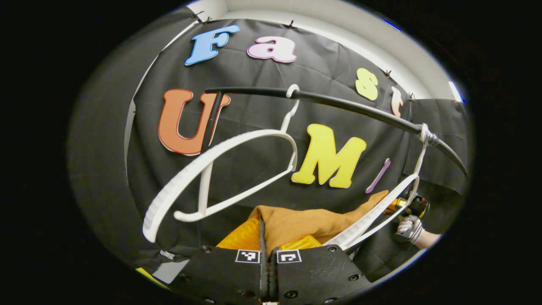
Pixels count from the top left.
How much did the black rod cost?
I can't tell its price from the photo.

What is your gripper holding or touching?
A brownish-orange cloth

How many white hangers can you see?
I can see two white hangers.

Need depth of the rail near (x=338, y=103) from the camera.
16.0 cm

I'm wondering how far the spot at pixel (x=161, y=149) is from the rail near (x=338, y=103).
62.0 cm

